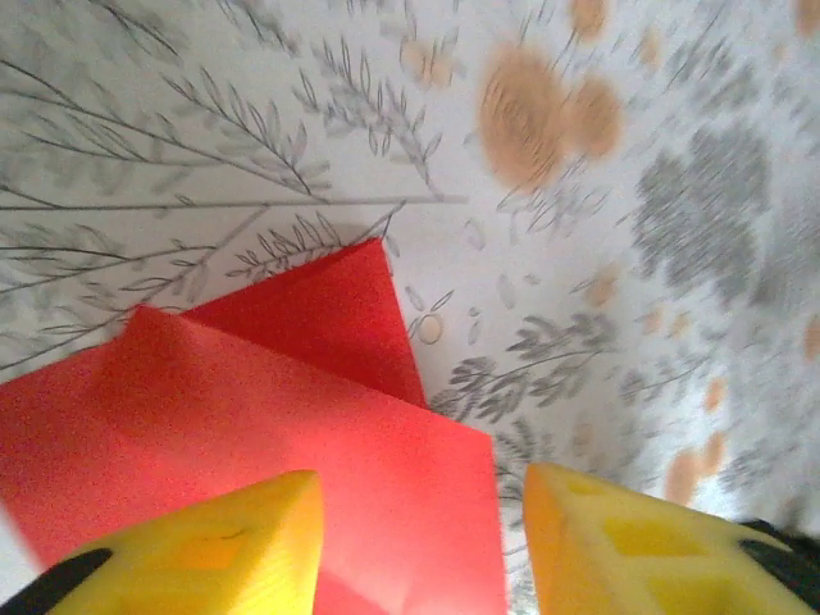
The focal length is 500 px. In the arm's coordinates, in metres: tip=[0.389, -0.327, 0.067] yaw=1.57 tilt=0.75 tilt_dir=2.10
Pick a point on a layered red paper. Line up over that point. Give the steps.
Layered red paper: at (256, 423)
Where the gripper would land: (311, 428)
Gap right in the picture ~ -0.014 m
Gap up in the picture ~ 0.005 m
Picture right, in the arm's axes = (cos(yaw), sin(yaw)) = (cos(1.57), sin(1.57)) = (0.001, 1.000)
Picture up, in the arm's axes = (-sin(yaw), cos(yaw)) = (-1.000, 0.001)
Move = gap right * picture right + gap up * picture up = -0.014 * (0.001, 1.000) + 0.005 * (-1.000, 0.001) = (-0.005, -0.014) m
Goal = tip + move = (0.389, -0.327) + (-0.005, -0.014) = (0.384, -0.341) m
Distance to move = sqrt((-0.005)**2 + (-0.014)**2) = 0.015 m
Lined up before moving (within 0.02 m)? 0.015 < 0.02, so yes
